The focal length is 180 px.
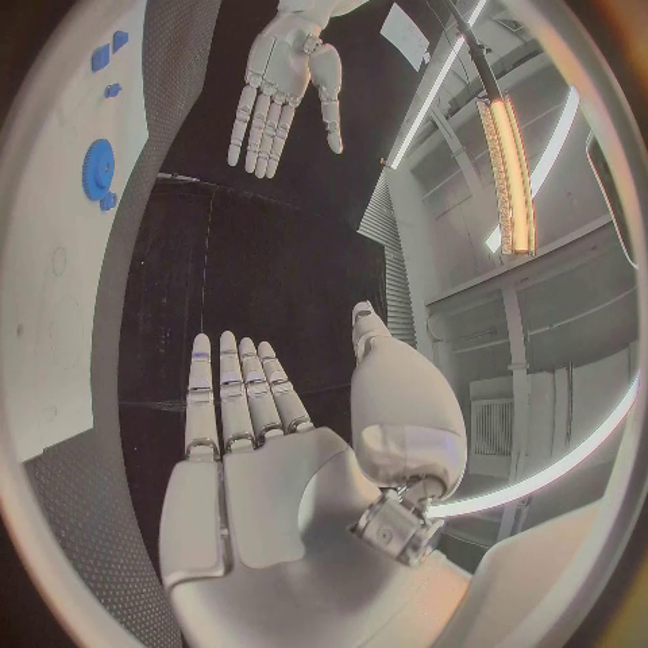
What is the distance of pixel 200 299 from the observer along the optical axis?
654 mm

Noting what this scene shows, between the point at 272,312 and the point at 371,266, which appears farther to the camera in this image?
the point at 371,266

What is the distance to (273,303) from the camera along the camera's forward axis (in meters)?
0.808

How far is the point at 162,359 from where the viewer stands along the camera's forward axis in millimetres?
596

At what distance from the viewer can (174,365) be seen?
2.048 feet

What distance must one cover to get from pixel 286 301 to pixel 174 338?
0.509m

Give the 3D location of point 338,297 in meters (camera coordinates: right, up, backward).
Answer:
(0.115, 0.115, -1.011)

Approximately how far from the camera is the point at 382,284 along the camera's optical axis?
1244mm

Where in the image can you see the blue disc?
(99, 172)

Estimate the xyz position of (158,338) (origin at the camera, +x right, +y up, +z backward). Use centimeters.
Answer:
(-62.7, -4.6, -55.9)

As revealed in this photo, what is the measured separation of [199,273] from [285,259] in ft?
1.307

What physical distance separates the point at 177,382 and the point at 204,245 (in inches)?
19.05

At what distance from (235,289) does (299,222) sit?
44.4cm

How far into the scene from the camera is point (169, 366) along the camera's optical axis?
2.003 ft

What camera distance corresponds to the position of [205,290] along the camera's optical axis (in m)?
0.657

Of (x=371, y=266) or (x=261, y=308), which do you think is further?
(x=371, y=266)

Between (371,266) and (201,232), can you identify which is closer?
(201,232)

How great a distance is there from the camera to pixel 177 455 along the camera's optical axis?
577 millimetres
